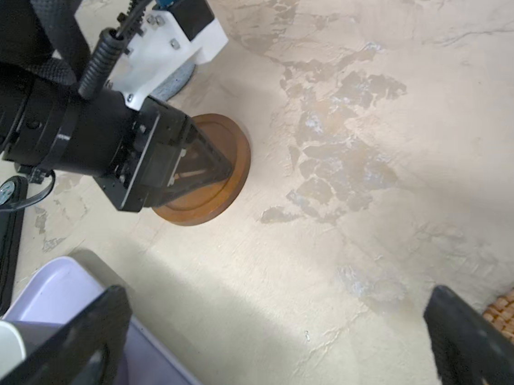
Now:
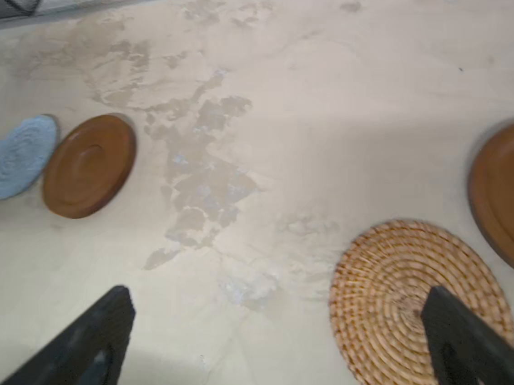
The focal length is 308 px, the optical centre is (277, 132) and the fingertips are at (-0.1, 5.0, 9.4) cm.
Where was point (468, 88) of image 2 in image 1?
out of view
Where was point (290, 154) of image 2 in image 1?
[447, 160]
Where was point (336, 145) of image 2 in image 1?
[513, 169]
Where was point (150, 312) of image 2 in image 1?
[259, 265]
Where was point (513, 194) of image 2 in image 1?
out of view
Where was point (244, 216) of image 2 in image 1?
[378, 208]
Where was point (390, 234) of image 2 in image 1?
out of view
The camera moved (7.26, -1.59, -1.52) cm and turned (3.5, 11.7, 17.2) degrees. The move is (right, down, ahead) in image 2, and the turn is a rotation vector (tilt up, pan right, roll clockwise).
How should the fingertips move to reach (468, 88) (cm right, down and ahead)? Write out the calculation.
In image 1: out of view, so can't triangulate
Estimated depth ≈ 25.9 cm
Right of the camera ≈ 16.1 cm
Down from the camera ≈ -3.5 cm
Offset = (right, down, depth) − fingertips = (16.1, -3.5, 25.9) − (-0.1, 5.0, 9.4) = (16.2, -8.5, 16.5) cm
Between the fingers? no
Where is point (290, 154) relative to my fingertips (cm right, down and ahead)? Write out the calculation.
In image 1: (447, 160)
Lens distortion: small
Without the rotation = (447, 160) rotated by (-3.5, -11.7, -17.2) degrees = (377, 137)
Shift in x = 377 − 290 = 87 px
Pixels from centre = 377 − 277 = 100 px
Depth = (focal length × move right − pixels from centre × move ahead) ÷ shift = (308 × 7.26 − 100 × (-1.52)) ÷ 87 = (2236.08 − (-152)) ÷ 87 = 2388.08 ÷ 87 = 27.4 cm
Right of the camera = (x − centre x) × depth ÷ focal length = (290 − 277) × 27.4 ÷ 308 = 1.2 cm
Down from the camera = (y − centre y) × depth ÷ focal length = (154 − 132) × 27.4 ÷ 308 = 2.0 cm
Offset = (right, down, depth) − fingertips = (1.2, 2.0, 27.4) − (-0.1, 5.0, 9.4) = (1.3, -3.0, 18.0) cm
Between the fingers? no
